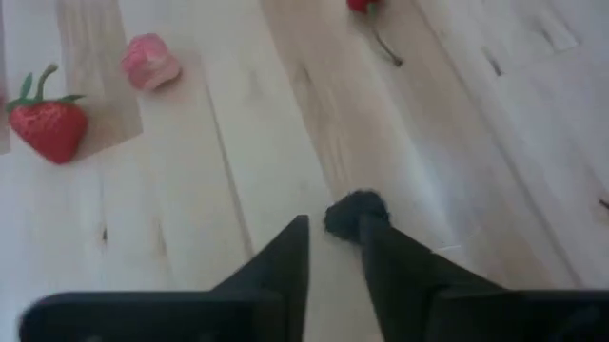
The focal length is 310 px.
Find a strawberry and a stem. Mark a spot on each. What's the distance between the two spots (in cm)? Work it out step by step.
Strawberry: at (49, 122), depth: about 16.1 cm
Stem: at (51, 67), depth: about 20.1 cm
Offset across the image: about 5.3 cm
Depth offset = 20.1 - 16.1 = 4.0 cm
Total distance = sqrt(offset across the image^2 + depth offset^2) = sqrt(5.3^2 + 4.0^2) = 6.6 cm
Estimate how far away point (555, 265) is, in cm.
12.3
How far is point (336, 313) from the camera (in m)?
0.13
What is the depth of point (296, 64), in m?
0.17
